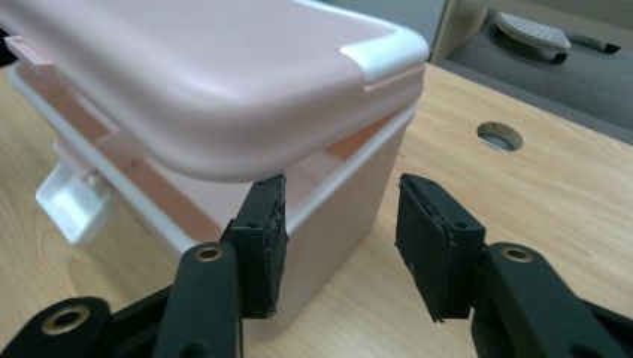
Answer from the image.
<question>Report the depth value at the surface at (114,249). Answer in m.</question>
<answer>About 0.264 metres.</answer>
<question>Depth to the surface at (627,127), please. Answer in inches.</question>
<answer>The surface at (627,127) sits about 50.4 inches away.</answer>
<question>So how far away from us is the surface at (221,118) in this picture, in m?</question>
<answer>It's about 0.092 metres away.</answer>
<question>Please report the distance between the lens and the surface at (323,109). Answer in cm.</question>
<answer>The surface at (323,109) sits about 10.9 centimetres away.</answer>
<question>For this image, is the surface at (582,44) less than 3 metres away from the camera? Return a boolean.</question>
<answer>True</answer>
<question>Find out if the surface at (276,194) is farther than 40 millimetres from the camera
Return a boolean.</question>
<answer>True</answer>
